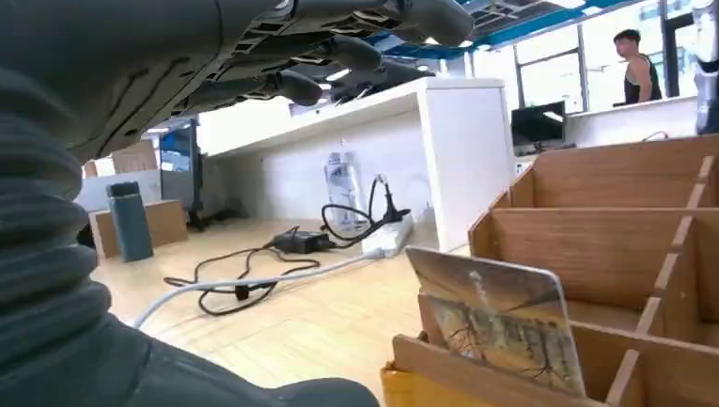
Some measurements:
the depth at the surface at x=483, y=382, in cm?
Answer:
~15.2 centimetres.
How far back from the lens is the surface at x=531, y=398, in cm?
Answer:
~13.6 centimetres.
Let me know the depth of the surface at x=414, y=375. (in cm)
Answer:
~18.4 centimetres.
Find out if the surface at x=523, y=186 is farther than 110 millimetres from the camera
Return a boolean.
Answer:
True
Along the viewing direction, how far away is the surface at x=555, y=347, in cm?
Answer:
~12.1 centimetres.
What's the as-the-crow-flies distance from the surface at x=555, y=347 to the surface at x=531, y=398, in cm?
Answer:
~2.7 centimetres.
